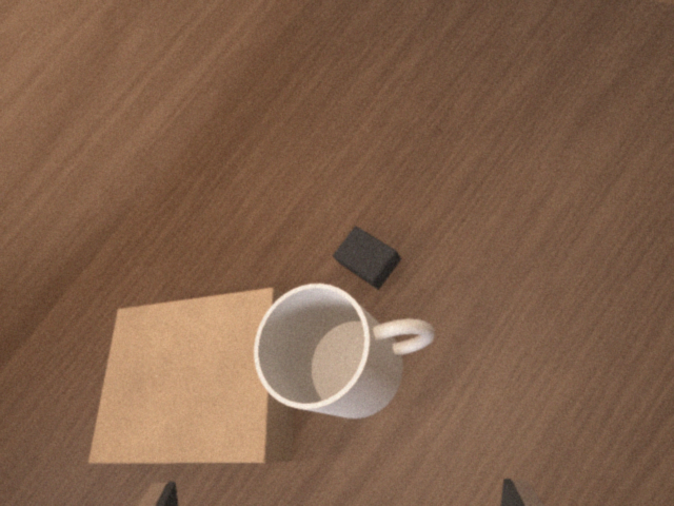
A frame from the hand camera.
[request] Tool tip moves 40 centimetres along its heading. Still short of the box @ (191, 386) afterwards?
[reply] no
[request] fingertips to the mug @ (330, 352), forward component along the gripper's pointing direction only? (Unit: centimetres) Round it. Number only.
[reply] 26
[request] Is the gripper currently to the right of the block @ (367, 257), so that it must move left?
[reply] no
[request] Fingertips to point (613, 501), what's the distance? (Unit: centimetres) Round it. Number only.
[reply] 27
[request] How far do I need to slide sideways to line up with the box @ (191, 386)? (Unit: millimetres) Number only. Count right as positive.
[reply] -124
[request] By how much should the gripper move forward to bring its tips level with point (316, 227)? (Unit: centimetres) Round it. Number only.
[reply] 35
